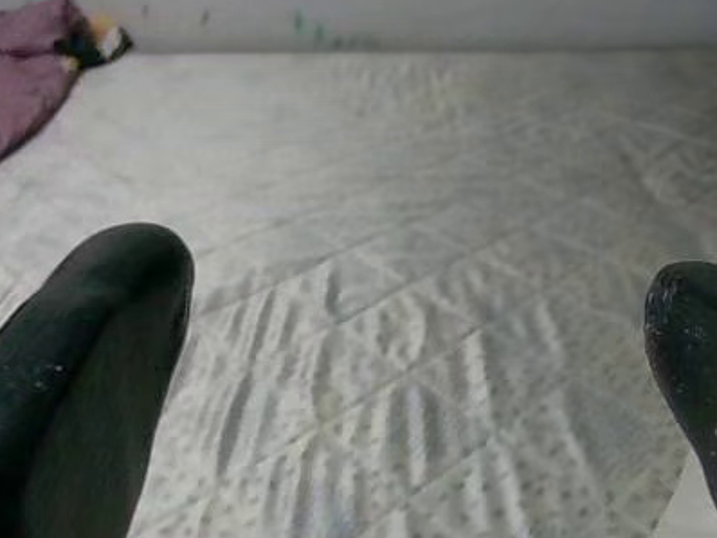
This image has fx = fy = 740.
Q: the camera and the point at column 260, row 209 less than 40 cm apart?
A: no
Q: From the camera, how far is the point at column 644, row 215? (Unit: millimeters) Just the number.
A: 881
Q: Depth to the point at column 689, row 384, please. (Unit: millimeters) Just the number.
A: 92
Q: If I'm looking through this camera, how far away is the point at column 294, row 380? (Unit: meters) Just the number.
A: 0.651
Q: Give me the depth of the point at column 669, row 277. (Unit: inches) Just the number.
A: 3.8
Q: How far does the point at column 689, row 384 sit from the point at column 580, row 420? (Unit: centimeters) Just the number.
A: 54.0
